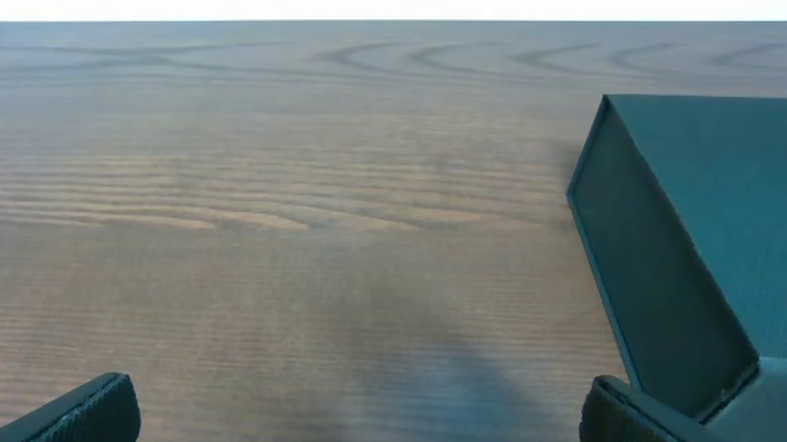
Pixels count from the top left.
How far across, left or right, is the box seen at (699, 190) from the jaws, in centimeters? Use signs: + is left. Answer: -15.9
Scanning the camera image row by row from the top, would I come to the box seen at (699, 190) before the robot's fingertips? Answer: yes
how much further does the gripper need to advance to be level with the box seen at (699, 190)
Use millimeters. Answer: 137
